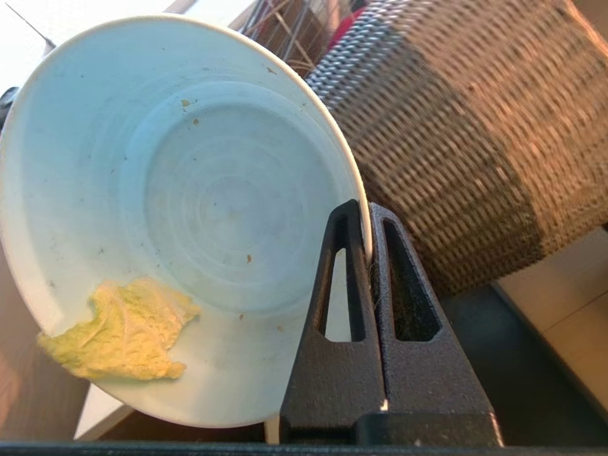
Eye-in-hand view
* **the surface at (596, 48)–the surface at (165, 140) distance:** 404 mm
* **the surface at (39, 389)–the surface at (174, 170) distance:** 686 mm
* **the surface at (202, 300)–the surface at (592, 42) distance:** 416 mm
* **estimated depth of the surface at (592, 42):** 362 mm
